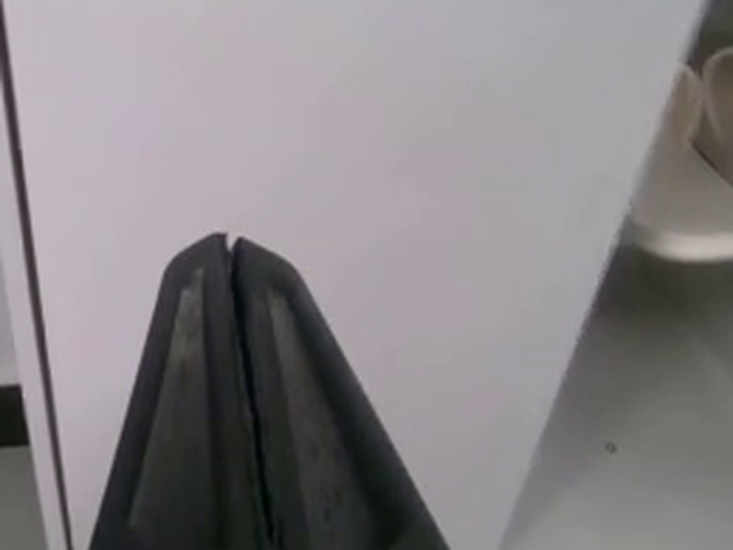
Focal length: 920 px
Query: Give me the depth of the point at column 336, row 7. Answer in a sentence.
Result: The estimated depth of the point at column 336, row 7 from the camera is 0.309 m.
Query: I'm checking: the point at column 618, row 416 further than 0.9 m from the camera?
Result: no
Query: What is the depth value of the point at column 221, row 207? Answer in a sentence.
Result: Relative to the camera, the point at column 221, row 207 sits at a depth of 0.343 m.
